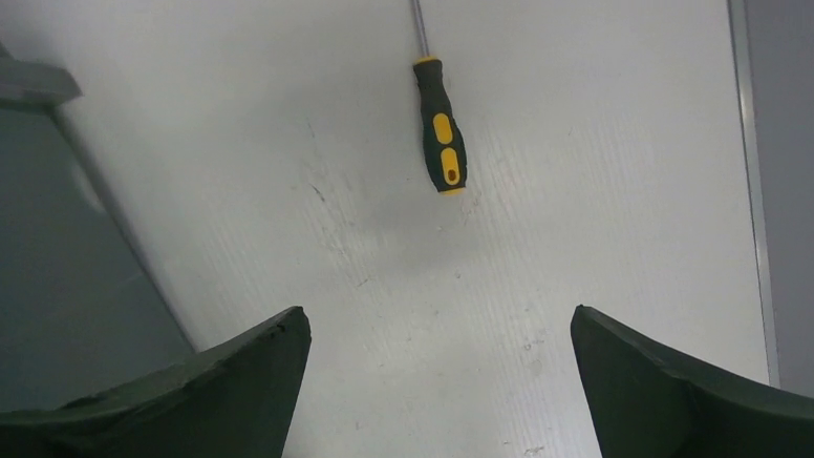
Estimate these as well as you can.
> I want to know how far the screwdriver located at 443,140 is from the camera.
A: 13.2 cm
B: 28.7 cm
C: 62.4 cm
B
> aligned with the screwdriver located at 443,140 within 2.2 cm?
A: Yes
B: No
B
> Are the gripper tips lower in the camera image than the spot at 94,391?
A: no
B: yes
A
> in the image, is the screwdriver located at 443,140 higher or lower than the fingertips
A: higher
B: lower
A
